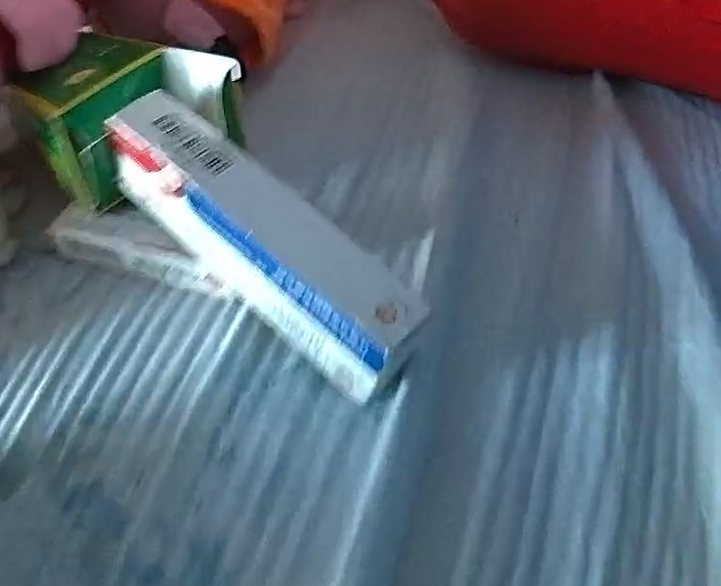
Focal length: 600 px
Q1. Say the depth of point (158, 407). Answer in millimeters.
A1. Maybe 190 mm.

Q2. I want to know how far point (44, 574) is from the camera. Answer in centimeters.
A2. I'd estimate 15.5 cm.

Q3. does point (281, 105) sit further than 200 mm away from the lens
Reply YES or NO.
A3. YES

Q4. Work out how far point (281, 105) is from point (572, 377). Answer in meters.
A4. Roughly 0.192 m.

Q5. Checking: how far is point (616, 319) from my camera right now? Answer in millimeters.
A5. About 203 mm.

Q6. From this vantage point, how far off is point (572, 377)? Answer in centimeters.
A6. Close to 18.9 cm.

